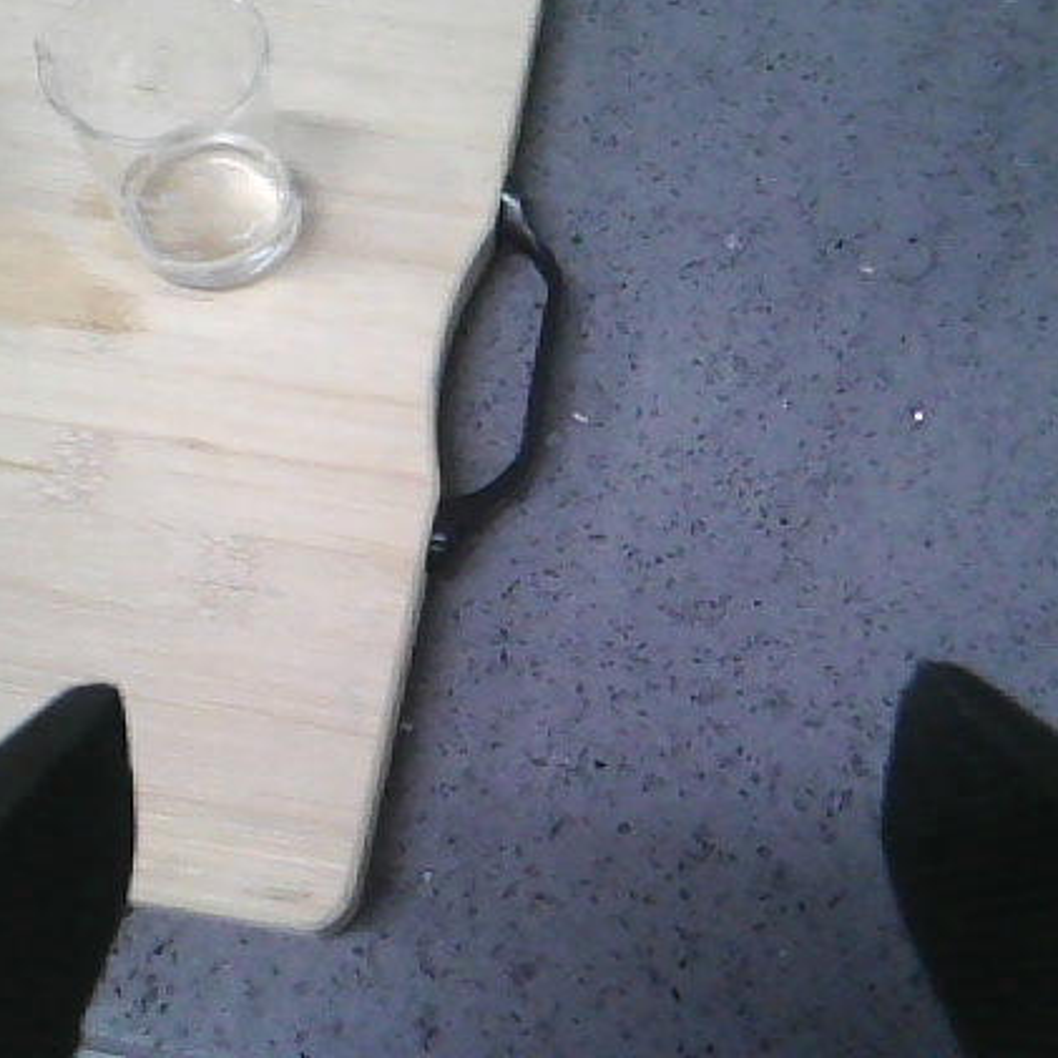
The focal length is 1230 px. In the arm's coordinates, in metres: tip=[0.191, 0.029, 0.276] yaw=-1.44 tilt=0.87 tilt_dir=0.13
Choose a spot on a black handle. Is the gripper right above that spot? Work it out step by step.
Black handle: at (511, 380)
Where the gripper would land: (542, 958)
Error right in the image: about -0.003 m
Error up in the image: about 0.140 m
Image right, in the arm's axes = (cos(yaw), sin(yaw)) = (cos(-1.44), sin(-1.44)) = (0.130, -0.991)
Image up, in the arm's axes = (-sin(yaw), cos(yaw)) = (0.991, 0.130)
Move = error right * image right + error up * image up = -0.003 * (0.130, -0.991) + 0.140 * (0.991, 0.130) = (0.138, 0.021) m
Goal = tip + move = (0.191, 0.029) + (0.138, 0.021) = (0.329, 0.050) m
Distance to move = sqrt(0.138^2 + 0.021^2) = 0.140 m
Lined up (within 0.02 m)? 0.140 >= 0.02, so no
